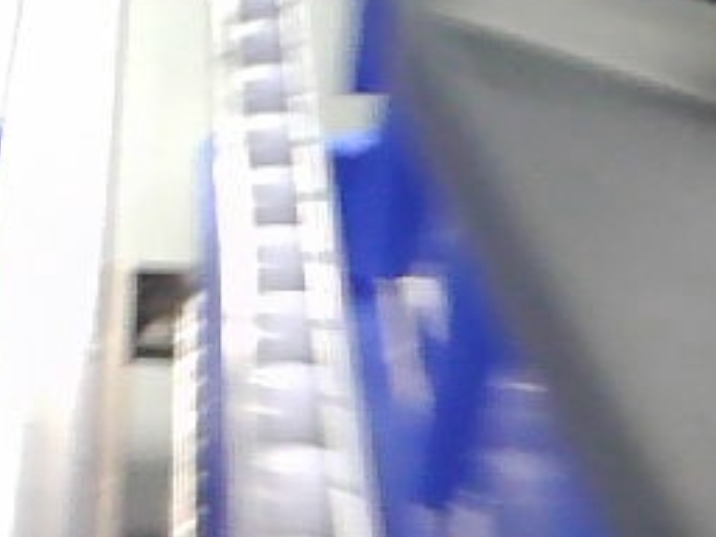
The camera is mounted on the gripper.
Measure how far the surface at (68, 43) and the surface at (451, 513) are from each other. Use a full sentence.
The estimated distance from the surface at (451, 513) to the surface at (68, 43) is 0.246 metres.
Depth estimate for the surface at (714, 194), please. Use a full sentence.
In this image, the depth of the surface at (714, 194) is roughly 0.353 metres.
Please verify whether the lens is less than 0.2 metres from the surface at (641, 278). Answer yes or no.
No
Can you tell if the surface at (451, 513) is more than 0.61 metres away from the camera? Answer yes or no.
No
